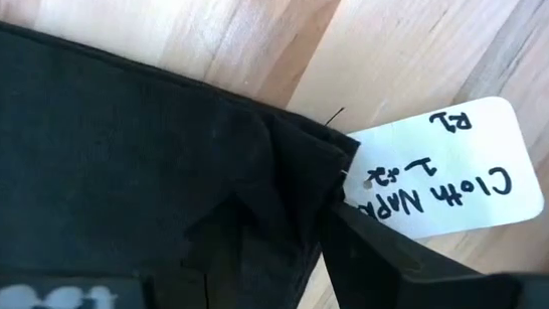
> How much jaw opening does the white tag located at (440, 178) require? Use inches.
Approx. 1.5 inches
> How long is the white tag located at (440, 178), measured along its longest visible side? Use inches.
Approx. 2.1 inches
